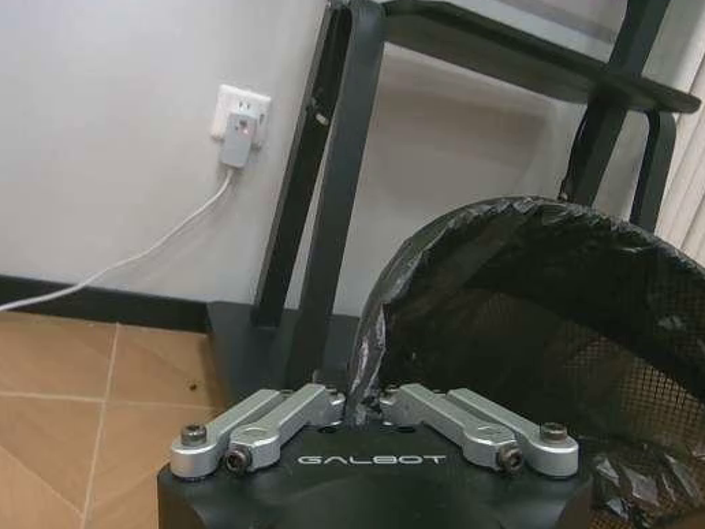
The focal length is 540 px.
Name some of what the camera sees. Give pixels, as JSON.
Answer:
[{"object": "black mesh trash bin", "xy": [600, 330]}]

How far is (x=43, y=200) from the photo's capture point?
2.700 feet

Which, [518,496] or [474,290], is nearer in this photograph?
[518,496]

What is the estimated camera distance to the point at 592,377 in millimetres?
283

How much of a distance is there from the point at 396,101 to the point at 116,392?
0.652 metres

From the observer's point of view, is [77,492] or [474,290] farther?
[77,492]

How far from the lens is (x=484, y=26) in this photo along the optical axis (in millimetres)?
632

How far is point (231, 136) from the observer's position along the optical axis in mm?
851

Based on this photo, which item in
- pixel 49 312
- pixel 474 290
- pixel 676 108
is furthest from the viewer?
pixel 49 312

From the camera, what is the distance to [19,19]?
73.3 centimetres

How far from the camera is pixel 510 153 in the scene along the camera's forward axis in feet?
3.449

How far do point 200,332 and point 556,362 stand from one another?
0.795m

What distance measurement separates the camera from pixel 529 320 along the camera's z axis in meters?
0.281

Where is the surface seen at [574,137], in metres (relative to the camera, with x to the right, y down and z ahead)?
(0.443, -0.254, 1.087)

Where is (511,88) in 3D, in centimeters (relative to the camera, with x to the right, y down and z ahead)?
(29.5, -32.8, 100.6)

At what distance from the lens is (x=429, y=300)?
0.826 feet

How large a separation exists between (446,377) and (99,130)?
0.750 m

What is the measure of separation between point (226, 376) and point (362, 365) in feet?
1.790
